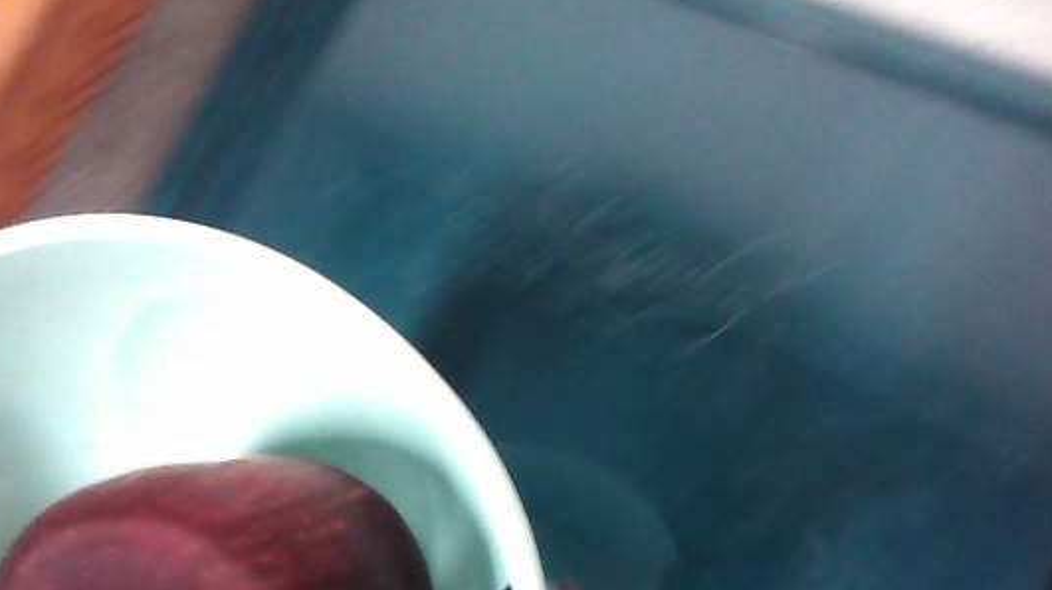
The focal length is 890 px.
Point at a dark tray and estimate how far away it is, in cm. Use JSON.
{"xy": [779, 278], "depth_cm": 22.1}
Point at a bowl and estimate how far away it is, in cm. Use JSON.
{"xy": [78, 351], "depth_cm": 14.9}
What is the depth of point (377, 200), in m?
0.25
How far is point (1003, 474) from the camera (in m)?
0.20
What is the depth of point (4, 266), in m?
0.12
